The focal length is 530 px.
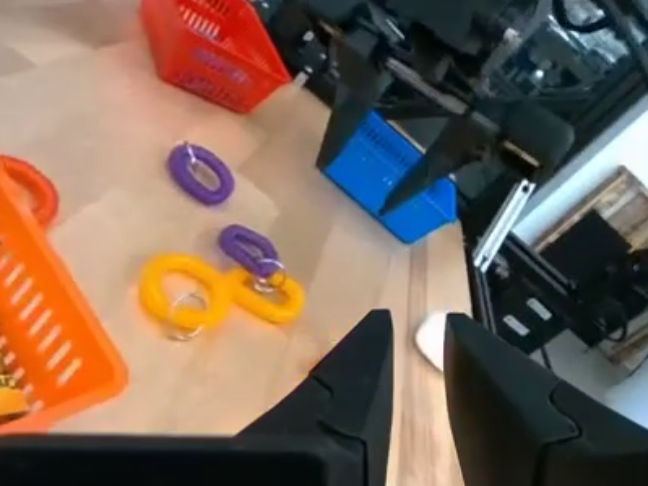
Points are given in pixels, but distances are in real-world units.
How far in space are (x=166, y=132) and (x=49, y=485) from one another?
42.9 centimetres

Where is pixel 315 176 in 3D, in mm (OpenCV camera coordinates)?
(-8, -75, 598)

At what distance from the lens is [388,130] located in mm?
659

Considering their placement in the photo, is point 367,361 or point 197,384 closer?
point 367,361

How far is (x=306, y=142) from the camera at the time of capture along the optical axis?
647 millimetres

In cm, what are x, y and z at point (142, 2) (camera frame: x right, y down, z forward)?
(-19.2, -25.6, 57.0)

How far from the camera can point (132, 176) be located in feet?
1.207

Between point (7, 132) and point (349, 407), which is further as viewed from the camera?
point (7, 132)

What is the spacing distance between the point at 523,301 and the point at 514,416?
863 mm

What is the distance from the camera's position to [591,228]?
310.8 centimetres

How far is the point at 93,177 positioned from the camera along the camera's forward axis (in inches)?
13.40

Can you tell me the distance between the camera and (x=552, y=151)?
1.000ft

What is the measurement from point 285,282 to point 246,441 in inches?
14.40

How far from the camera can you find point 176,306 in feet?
1.033

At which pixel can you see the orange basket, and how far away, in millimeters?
[18, 269], 216 millimeters

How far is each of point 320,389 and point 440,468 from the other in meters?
0.367

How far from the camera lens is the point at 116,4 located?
53.6cm
